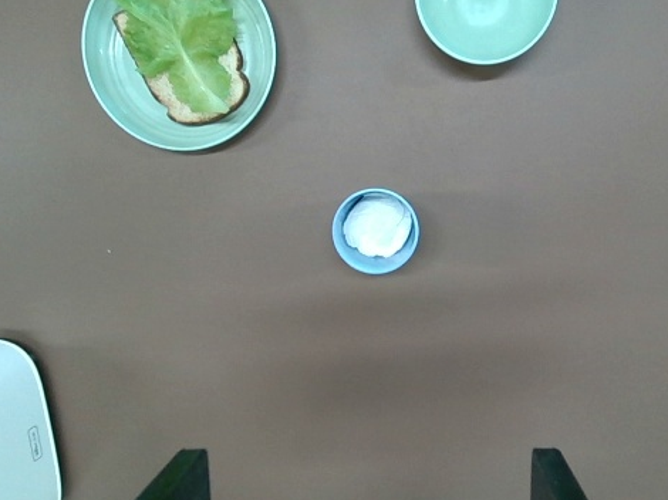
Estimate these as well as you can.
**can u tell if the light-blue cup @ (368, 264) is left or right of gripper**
My answer: left.

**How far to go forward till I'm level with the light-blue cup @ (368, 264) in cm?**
That'd be 39.5 centimetres.

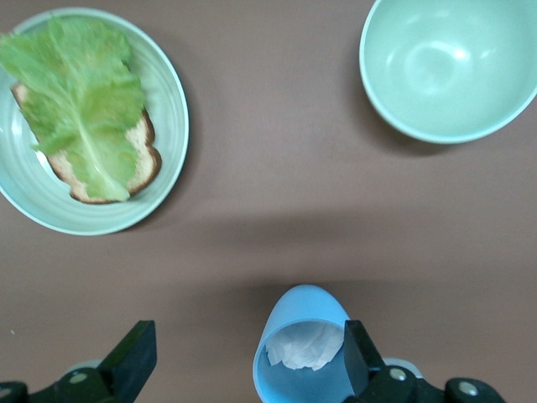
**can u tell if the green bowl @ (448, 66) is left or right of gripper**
My answer: right.

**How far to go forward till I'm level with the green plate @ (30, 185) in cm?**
That'd be 15.2 centimetres.

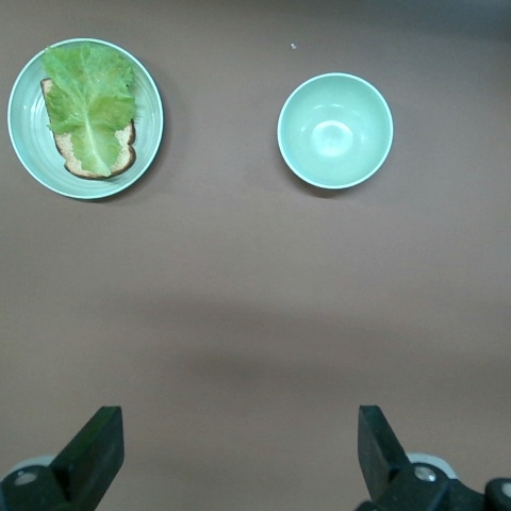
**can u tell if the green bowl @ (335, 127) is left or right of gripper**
My answer: right.

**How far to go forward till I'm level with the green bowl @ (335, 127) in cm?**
That'd be 37.8 centimetres.

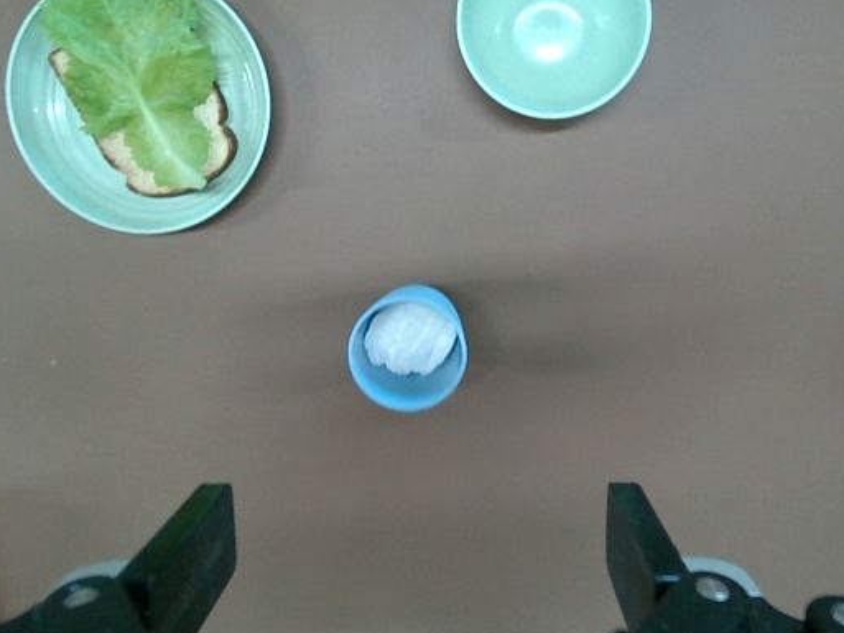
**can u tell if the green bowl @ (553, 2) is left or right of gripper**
My answer: right.

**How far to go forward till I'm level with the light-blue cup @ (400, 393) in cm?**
That'd be 28.9 centimetres.

